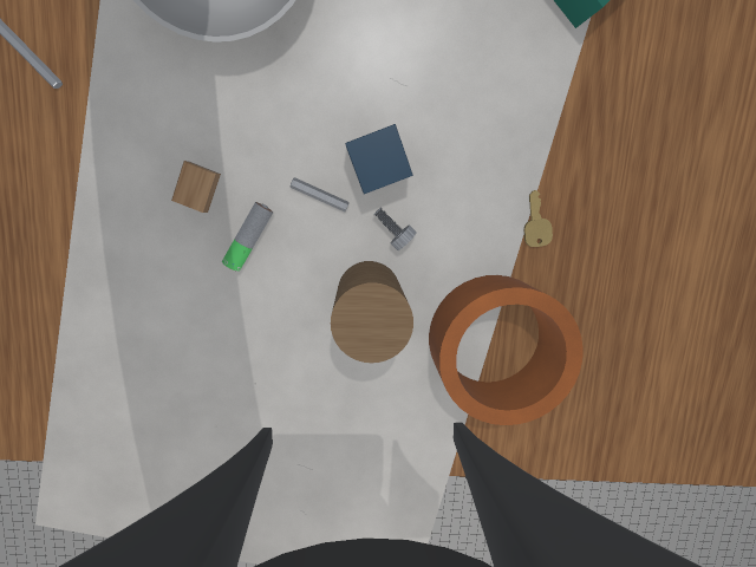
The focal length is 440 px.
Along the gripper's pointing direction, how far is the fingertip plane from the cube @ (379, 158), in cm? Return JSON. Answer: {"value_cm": 15.9}
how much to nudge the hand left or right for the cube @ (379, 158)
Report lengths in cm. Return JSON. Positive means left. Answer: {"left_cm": -1.2}
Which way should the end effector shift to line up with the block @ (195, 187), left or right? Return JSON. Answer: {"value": "left"}
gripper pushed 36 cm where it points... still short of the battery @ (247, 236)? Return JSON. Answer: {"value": false}
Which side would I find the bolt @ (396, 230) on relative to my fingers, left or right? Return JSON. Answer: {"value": "right"}
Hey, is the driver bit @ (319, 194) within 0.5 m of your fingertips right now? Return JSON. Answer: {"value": true}
